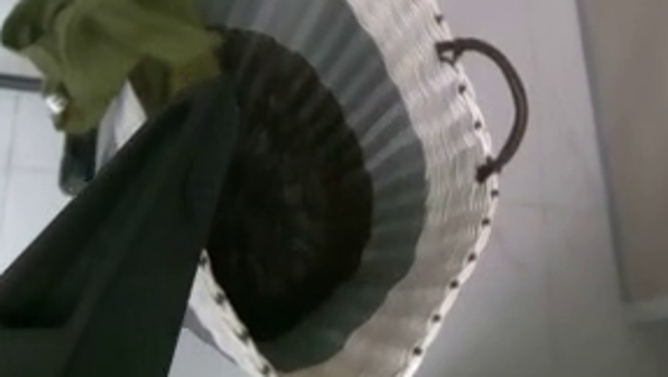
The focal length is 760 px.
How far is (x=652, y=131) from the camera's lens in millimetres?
1224

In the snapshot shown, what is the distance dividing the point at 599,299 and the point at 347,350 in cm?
65.4

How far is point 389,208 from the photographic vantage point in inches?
36.66

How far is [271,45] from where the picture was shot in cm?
99.7

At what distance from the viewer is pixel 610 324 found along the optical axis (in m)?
1.262

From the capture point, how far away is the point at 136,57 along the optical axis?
0.556m

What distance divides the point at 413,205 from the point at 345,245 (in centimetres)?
16.2

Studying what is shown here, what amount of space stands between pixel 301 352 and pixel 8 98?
0.507m

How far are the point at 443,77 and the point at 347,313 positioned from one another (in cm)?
28.3

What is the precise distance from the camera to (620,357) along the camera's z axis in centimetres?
125.4

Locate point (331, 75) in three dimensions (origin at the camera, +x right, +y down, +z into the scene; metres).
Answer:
(0.000, -0.147, 0.973)

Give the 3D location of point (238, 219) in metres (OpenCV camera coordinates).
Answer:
(-0.124, 0.039, 1.072)

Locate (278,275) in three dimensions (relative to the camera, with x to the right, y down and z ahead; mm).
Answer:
(-69, 113, 1053)

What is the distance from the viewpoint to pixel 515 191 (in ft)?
4.114

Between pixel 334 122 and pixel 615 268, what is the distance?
61.3 cm

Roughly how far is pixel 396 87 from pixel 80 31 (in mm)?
402

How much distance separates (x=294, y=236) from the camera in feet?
3.519

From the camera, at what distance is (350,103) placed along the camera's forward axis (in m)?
0.970
